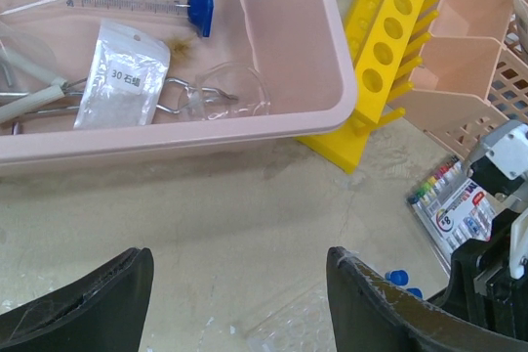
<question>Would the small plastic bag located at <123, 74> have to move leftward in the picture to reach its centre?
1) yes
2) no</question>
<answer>2) no</answer>
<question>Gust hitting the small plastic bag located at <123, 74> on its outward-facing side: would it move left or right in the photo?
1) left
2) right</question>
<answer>2) right</answer>
